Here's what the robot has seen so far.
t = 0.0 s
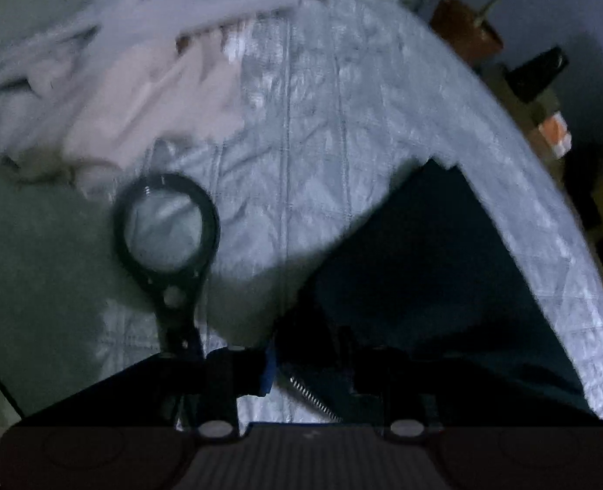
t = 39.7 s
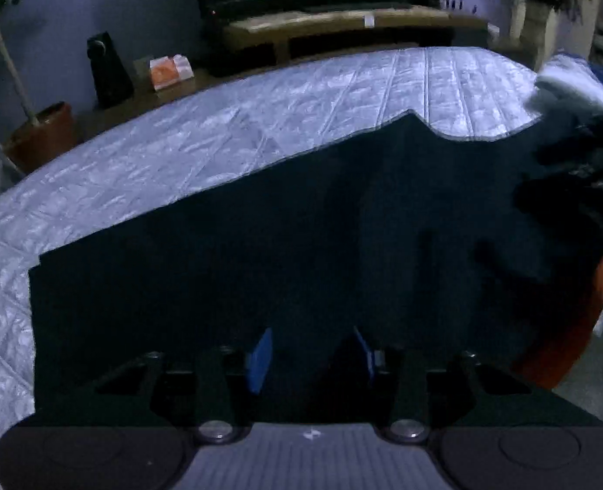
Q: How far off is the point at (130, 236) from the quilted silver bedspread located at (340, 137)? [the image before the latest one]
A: Close to 16.2 centimeters.
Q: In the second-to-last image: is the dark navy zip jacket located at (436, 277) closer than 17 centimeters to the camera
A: no
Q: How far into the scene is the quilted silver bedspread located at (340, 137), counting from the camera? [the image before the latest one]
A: Depth: 23.7 centimeters.
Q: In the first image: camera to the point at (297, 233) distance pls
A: I'd say 19.6 centimeters.
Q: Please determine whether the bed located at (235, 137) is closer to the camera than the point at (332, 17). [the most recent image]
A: yes
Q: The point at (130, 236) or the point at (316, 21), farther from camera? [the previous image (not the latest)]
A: The point at (316, 21) is farther.
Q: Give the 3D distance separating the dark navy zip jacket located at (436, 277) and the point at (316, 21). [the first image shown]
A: Looks like 27.8 centimeters.
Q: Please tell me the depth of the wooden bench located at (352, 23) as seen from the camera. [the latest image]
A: 81.0 centimeters from the camera.
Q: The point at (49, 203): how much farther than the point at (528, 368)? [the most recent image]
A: The point at (49, 203) sits 14.3 centimeters further back.
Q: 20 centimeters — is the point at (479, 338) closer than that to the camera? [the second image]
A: yes
